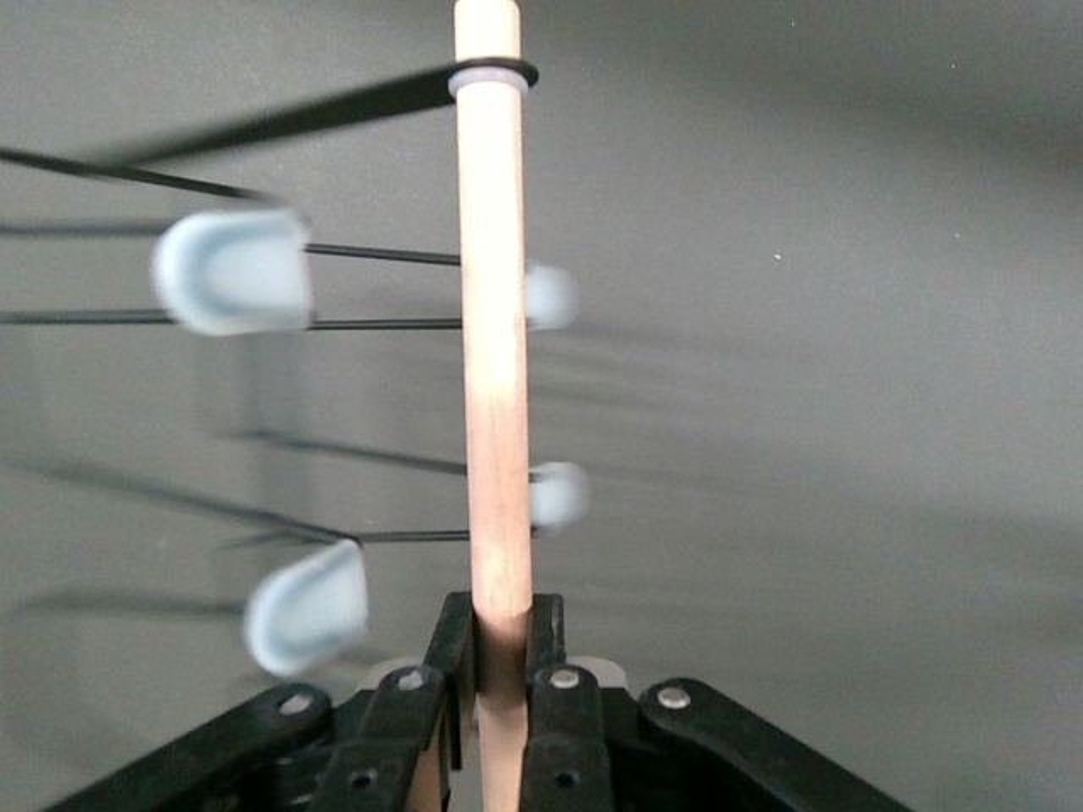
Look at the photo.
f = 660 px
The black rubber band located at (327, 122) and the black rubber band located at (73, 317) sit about nine inches from each other.
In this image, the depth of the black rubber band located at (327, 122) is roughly seventeen inches.
